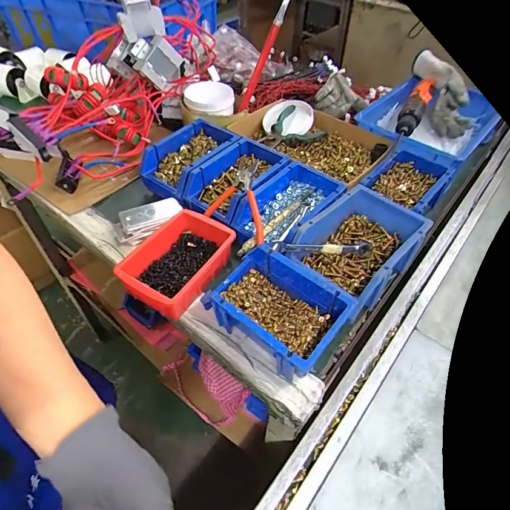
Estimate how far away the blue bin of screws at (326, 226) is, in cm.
46.8
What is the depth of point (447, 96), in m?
0.654
